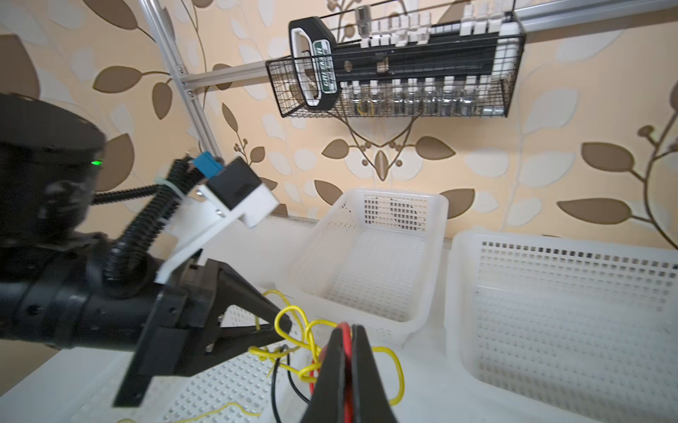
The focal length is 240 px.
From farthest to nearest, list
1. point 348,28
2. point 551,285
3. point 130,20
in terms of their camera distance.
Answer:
point 130,20 → point 348,28 → point 551,285

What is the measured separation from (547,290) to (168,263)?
0.54m

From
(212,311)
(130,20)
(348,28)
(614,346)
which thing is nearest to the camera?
(212,311)

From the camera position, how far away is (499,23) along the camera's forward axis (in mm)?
264

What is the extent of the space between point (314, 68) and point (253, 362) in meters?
0.47

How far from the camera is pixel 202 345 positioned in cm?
16.5

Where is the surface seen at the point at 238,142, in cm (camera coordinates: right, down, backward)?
(-34.9, -18.8, -76.3)

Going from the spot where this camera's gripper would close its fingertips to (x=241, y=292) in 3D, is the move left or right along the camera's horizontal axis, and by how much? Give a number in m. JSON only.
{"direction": "left", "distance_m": 0.079}

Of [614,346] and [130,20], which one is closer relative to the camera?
[614,346]

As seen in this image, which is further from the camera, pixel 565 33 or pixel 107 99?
pixel 107 99

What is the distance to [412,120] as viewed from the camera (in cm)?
51.4

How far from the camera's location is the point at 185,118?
2.447 feet

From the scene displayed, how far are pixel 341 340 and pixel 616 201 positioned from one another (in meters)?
0.61

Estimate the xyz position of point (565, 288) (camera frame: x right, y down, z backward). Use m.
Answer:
(0.370, 0.133, -0.403)

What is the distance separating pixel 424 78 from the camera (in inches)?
12.74

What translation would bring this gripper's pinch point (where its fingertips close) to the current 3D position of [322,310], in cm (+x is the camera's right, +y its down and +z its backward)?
(-3.7, 10.0, -26.6)

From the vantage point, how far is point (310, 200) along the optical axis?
75.9 centimetres

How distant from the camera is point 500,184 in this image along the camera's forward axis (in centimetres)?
50.5

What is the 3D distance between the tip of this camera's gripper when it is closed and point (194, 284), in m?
0.11

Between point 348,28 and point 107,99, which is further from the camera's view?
point 107,99

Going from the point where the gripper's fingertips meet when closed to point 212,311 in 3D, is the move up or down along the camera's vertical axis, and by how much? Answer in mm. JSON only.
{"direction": "down", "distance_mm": 18}

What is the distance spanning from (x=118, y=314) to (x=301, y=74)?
0.38 meters

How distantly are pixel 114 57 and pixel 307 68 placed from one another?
561mm

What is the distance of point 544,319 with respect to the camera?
39.1cm

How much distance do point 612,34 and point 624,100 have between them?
0.321 feet

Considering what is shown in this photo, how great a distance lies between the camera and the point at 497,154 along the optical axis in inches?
18.93

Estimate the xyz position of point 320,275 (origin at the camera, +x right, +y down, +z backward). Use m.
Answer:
(-0.058, 0.144, -0.517)
